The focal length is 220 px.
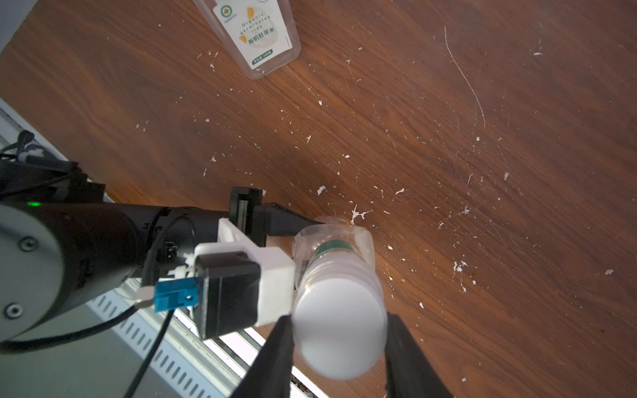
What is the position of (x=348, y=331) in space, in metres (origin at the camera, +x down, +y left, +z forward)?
(0.047, -0.007, 0.086)

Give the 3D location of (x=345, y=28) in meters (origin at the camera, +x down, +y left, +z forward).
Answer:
(-0.222, -0.022, 0.308)

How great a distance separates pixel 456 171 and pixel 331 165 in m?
0.16

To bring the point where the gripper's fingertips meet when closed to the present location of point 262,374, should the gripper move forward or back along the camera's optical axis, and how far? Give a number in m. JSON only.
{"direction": "back", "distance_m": 0.033}

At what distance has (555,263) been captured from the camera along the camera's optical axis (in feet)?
0.93

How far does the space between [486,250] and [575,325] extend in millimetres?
137

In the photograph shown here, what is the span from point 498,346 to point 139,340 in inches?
18.61

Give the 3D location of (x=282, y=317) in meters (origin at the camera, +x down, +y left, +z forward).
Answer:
(0.043, 0.018, 0.087)

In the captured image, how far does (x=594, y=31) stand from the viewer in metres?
0.30

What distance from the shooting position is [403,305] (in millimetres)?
289

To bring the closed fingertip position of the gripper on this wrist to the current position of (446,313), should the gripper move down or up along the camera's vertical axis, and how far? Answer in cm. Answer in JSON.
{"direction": "down", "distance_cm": 8.5}

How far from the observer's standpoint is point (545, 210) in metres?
0.28

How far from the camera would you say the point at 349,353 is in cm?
8.7

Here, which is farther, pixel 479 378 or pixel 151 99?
pixel 151 99

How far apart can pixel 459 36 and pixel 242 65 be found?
28.8cm

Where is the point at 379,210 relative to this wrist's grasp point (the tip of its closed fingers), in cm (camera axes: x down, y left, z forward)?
(-3.9, -6.6, 20.0)

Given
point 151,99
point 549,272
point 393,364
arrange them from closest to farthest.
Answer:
1. point 393,364
2. point 549,272
3. point 151,99

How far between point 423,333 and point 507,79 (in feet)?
1.09

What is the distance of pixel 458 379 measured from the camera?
28.3cm

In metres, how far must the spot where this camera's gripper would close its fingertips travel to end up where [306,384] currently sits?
0.27

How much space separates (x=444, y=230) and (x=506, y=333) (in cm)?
14.2

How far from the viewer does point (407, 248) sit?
0.957 feet

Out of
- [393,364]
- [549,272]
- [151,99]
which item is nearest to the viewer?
[393,364]

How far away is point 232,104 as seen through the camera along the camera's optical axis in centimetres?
31.0

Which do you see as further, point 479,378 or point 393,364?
point 479,378

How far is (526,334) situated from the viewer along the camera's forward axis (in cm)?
28.0

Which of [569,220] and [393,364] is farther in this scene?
[569,220]
